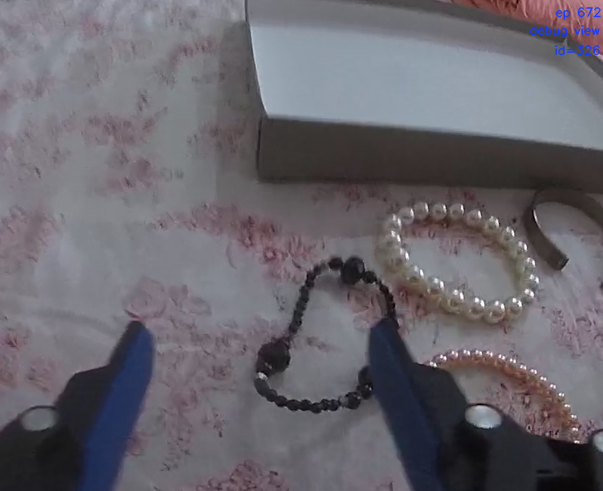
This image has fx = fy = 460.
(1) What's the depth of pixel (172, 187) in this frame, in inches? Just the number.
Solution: 7.6
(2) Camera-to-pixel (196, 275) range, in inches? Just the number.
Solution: 6.5
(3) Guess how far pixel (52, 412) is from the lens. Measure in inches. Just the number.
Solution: 2.9
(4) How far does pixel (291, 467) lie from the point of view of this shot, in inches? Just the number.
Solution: 5.0
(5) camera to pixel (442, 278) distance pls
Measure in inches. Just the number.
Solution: 7.2
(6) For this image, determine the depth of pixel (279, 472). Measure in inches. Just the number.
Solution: 4.9
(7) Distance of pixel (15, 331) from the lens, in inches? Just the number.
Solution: 5.4
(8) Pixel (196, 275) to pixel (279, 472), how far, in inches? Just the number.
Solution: 3.1
